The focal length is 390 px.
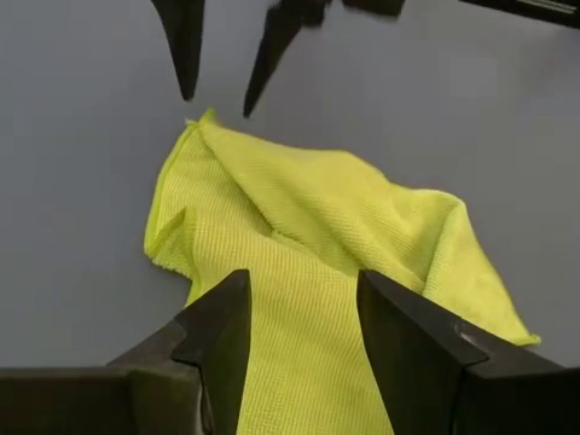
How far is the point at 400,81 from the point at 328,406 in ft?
0.990

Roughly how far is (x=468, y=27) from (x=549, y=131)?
17.2cm

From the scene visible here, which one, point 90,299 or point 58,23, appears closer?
point 90,299

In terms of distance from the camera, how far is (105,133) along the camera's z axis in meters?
0.257

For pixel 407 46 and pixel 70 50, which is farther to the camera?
pixel 407 46

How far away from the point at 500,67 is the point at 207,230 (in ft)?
1.332

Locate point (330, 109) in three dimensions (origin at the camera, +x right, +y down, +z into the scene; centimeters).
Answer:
(3.3, -8.9, 32.5)

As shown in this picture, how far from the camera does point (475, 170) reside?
1.063 feet

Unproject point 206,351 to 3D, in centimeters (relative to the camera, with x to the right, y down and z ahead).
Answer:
(-1.4, 2.2, 6.2)

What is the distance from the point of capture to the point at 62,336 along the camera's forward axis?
179 mm

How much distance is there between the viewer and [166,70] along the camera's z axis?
0.308m

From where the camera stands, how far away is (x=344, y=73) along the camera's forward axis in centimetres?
36.0

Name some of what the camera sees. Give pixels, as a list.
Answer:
- towel (300, 253)

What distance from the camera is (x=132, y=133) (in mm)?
262

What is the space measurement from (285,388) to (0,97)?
0.263 meters

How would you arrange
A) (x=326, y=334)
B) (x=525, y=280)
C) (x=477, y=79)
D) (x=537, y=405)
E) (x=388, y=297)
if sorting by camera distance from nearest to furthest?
(x=537, y=405) < (x=388, y=297) < (x=326, y=334) < (x=525, y=280) < (x=477, y=79)

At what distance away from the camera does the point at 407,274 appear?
21.5 cm

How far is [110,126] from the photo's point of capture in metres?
0.262
